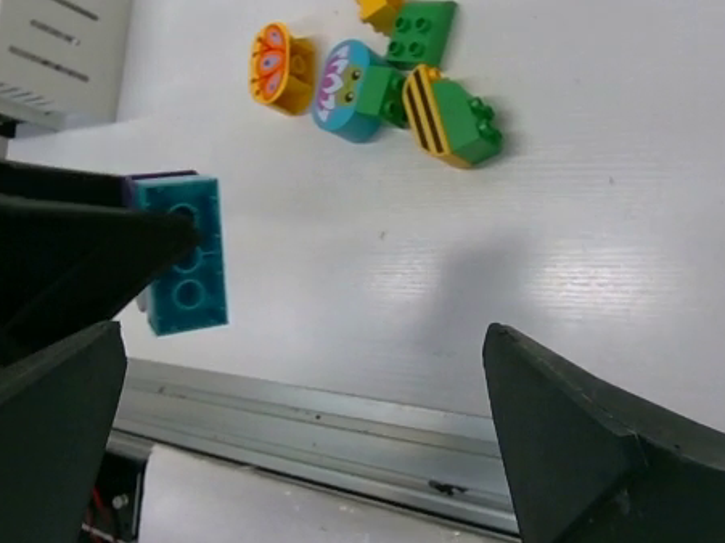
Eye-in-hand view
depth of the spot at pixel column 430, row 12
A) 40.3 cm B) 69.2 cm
A
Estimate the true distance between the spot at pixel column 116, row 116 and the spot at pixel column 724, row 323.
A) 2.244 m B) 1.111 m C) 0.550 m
C
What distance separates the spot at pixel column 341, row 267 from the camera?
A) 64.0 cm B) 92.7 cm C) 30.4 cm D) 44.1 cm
D
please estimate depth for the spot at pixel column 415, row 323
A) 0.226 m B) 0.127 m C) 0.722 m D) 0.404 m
D
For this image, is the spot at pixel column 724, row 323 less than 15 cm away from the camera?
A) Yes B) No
B
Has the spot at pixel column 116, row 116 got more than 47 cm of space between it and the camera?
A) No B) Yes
B
